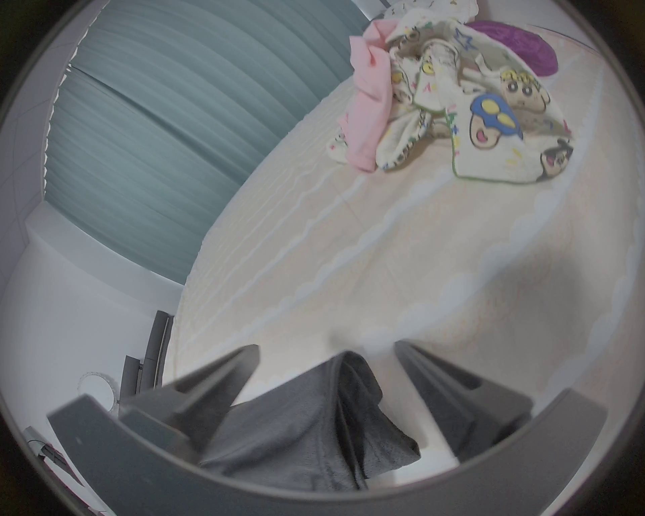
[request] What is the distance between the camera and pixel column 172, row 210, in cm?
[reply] Roughly 132.4 centimetres.
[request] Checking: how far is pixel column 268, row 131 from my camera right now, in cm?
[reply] Roughly 109.2 centimetres.
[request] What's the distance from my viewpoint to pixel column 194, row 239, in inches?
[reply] Roughly 63.2 inches.
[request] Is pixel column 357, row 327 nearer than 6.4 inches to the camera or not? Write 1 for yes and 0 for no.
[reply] 1
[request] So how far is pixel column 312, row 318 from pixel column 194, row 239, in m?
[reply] Roughly 2.015 metres.
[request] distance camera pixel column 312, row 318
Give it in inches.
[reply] Roughly 5.8 inches.
